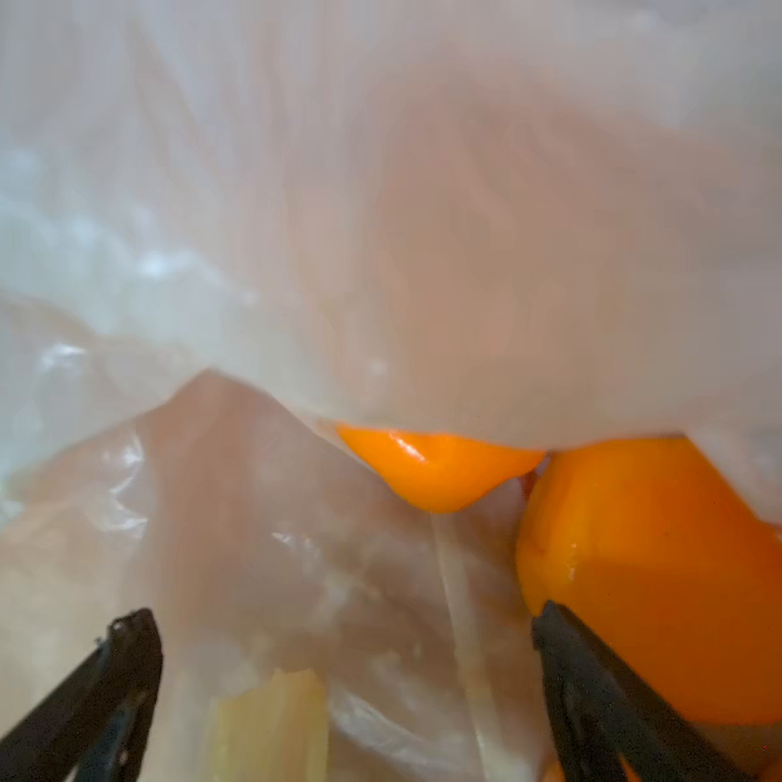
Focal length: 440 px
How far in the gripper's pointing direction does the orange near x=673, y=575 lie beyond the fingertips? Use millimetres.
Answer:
approximately 17mm
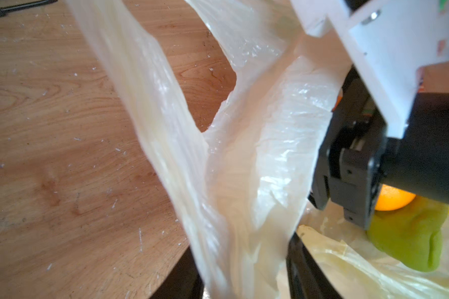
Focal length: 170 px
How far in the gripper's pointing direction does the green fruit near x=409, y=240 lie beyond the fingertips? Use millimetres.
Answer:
approximately 44mm
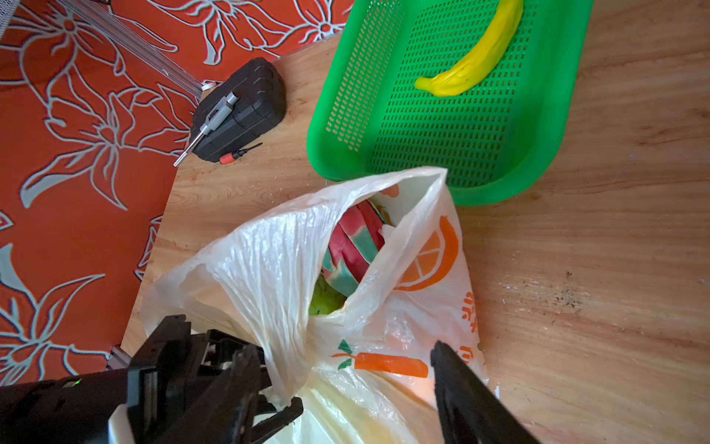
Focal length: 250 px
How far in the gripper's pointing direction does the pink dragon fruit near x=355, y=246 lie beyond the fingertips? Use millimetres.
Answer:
approximately 129mm
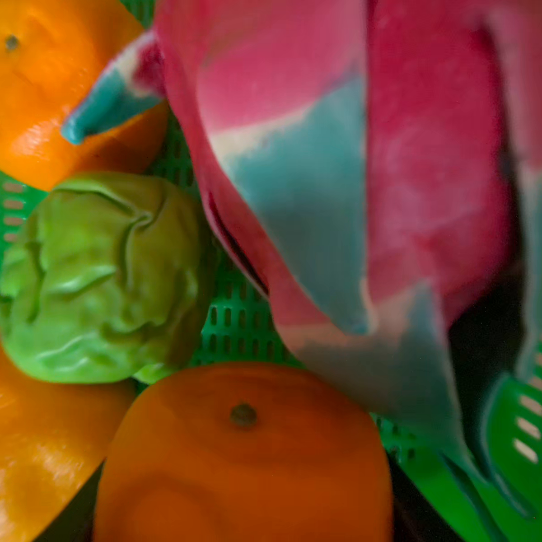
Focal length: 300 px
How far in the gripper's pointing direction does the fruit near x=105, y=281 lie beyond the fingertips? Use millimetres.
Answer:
approximately 7mm
